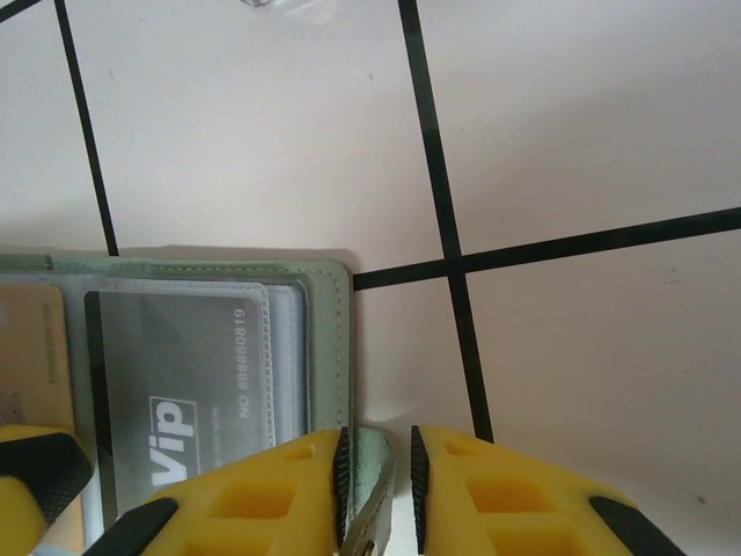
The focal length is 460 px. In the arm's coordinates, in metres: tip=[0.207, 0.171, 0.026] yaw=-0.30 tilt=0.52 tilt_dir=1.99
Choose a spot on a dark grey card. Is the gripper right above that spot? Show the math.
Dark grey card: pixel (181, 353)
Where the gripper would land: (406, 419)
Error right in the image ≈ -0.056 m
Error up in the image ≈ 0.015 m
Image right, in the arm's axes = (cos(yaw), sin(yaw)) = (cos(-0.30), sin(-0.30)) = (0.955, -0.296)
Image up, in the arm's axes = (-sin(yaw), cos(yaw)) = (0.296, 0.955)
Move = error right × image right + error up × image up = -0.056 × (0.955, -0.296) + 0.015 × (0.296, 0.955) = (-0.049, 0.031) m
Goal = tip + move = (0.207, 0.171) + (-0.049, 0.031) = (0.158, 0.202) m
Length of the move = √((-0.049)² + 0.031²) = 0.058 m
Lined up (within 0.02 m)? 0.058 ≥ 0.02, so no
